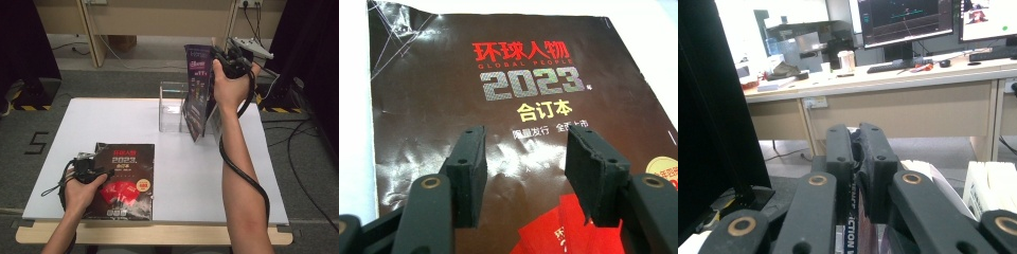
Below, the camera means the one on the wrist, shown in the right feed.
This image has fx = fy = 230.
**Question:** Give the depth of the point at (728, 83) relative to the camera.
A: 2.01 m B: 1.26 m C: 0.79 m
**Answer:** B

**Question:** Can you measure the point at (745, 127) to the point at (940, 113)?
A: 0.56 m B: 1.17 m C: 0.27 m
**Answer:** B

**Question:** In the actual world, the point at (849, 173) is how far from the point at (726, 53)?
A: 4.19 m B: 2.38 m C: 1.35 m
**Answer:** C

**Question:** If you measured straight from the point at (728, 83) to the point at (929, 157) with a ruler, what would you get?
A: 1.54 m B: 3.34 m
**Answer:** A

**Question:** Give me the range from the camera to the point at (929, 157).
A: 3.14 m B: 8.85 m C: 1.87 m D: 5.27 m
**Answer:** C

